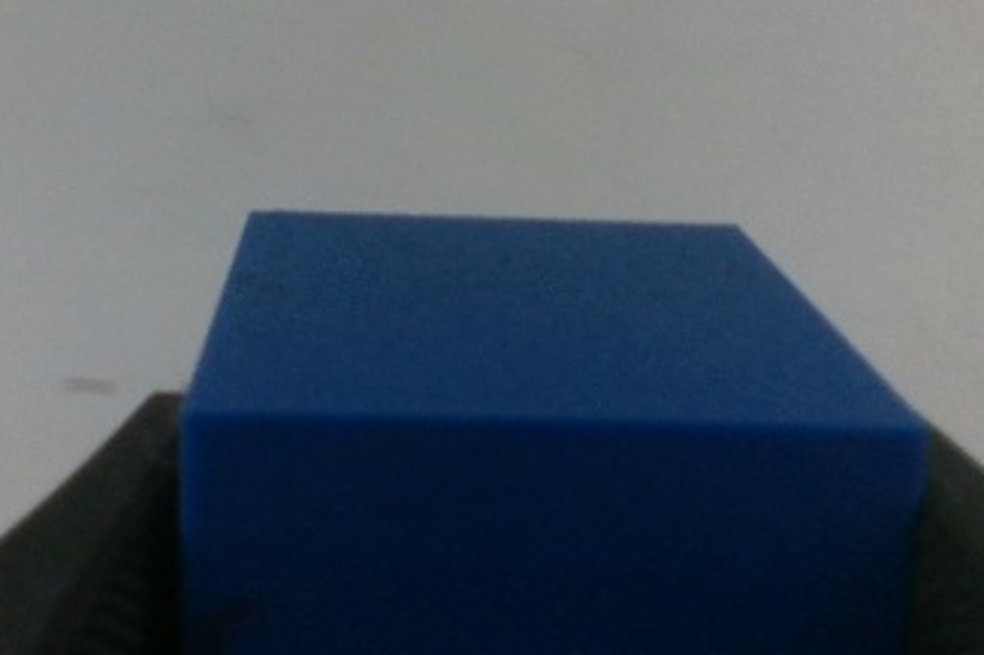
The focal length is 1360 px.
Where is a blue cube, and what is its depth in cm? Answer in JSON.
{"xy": [553, 451], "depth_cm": 10.3}
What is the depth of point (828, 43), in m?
0.30
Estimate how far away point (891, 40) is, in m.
0.30
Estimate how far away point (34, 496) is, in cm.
27.3
